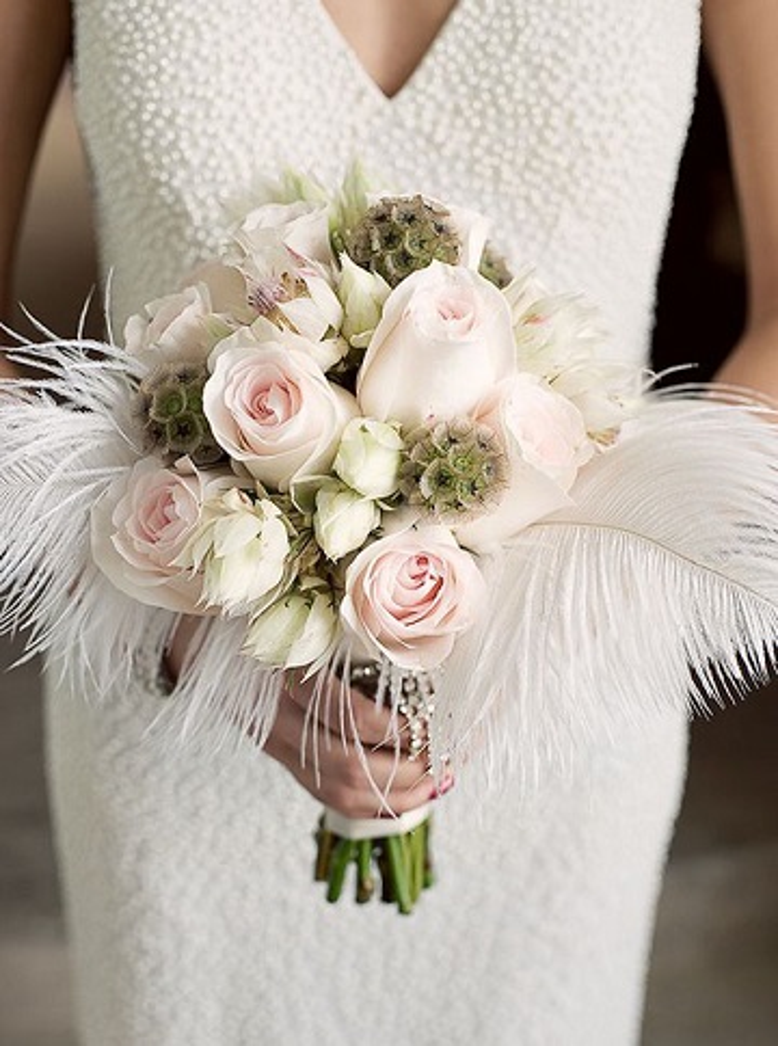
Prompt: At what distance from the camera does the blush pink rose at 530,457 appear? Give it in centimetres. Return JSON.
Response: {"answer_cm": 81.5}

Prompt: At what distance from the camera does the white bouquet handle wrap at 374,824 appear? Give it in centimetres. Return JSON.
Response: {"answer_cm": 101.1}

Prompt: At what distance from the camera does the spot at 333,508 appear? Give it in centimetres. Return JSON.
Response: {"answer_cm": 81.3}

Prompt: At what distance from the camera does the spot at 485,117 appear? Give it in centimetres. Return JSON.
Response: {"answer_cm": 104.6}

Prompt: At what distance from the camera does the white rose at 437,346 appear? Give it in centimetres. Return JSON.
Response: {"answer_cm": 80.8}

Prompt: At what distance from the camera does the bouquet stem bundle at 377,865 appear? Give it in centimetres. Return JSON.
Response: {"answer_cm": 106.7}

